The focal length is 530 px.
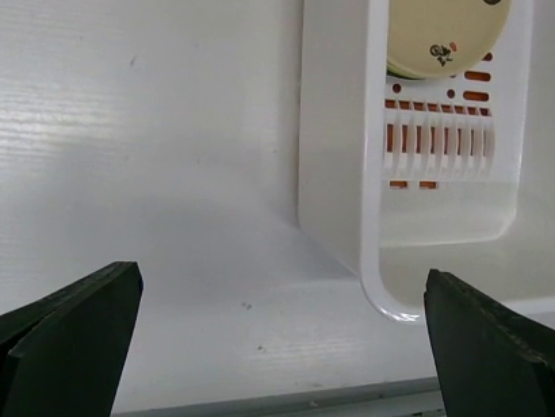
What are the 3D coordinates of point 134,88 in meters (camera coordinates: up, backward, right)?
(0.088, -0.398, -0.105)

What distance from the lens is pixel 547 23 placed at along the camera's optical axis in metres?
0.482

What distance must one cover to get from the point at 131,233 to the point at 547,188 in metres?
0.371

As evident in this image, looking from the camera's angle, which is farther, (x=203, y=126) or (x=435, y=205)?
(x=435, y=205)

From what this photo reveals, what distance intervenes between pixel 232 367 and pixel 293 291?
0.269ft

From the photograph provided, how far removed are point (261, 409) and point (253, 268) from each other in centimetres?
13.2

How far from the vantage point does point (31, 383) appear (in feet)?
0.306

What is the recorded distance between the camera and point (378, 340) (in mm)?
498

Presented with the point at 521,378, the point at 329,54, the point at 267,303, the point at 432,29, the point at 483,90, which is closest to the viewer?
the point at 521,378

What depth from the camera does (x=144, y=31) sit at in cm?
39.6

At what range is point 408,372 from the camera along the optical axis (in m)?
0.515

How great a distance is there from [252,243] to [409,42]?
0.663 ft

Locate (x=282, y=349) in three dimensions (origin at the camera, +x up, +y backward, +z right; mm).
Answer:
(-124, -464, 4)

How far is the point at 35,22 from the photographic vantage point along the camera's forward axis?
1.218ft

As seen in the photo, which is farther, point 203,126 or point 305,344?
point 305,344

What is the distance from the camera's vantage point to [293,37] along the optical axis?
43.7cm

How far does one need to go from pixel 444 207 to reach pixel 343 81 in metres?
0.211

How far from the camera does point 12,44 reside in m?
0.368

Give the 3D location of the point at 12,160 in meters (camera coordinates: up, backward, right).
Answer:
(0.033, -0.375, -0.183)

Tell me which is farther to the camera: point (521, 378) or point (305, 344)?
point (305, 344)

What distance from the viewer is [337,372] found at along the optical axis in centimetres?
48.7

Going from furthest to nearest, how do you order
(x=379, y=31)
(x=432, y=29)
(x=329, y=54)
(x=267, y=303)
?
(x=267, y=303)
(x=432, y=29)
(x=329, y=54)
(x=379, y=31)

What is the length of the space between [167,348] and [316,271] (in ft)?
0.461
